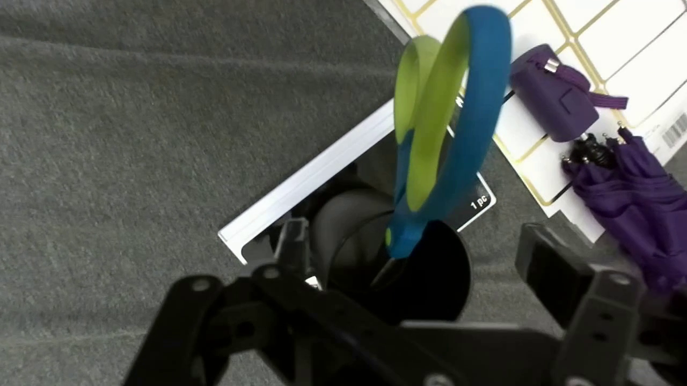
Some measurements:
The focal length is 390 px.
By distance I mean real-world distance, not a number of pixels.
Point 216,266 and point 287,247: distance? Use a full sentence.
Measured in 3D, the distance from point 216,266 to point 287,247 is 200mm.
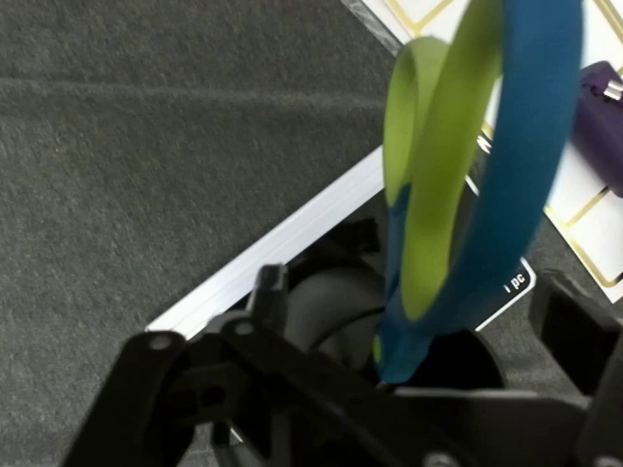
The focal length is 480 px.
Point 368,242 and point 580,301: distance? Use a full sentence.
Measured in 3D, the distance from point 368,242 to point 580,301 is 145mm.
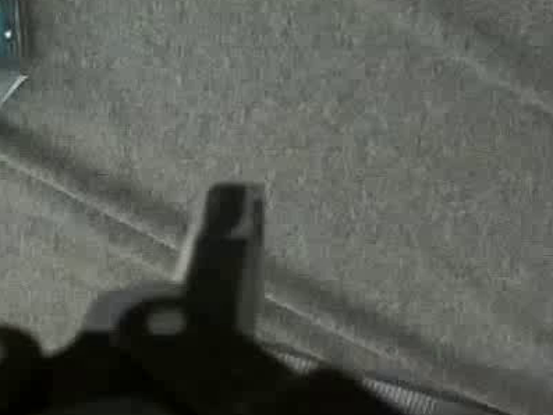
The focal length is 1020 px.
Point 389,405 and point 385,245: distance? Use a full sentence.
Measured in 3D, the distance from point 389,405 to point 385,245 is 432mm.
